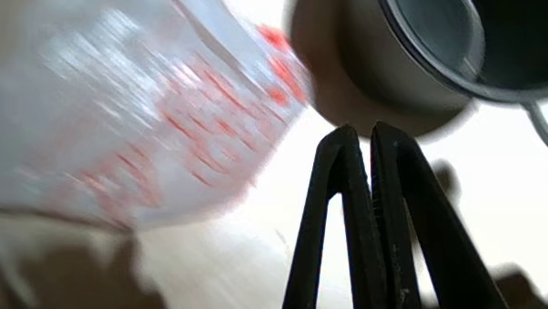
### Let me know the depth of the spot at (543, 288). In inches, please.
It's about 29.3 in away.

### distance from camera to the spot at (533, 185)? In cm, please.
Estimated at 75.1 cm.

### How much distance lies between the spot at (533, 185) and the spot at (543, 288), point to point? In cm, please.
I get 13.5 cm.

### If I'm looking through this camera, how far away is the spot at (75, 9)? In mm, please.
That's 582 mm.

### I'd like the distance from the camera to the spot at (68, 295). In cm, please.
61.5 cm from the camera.

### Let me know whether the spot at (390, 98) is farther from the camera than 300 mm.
yes

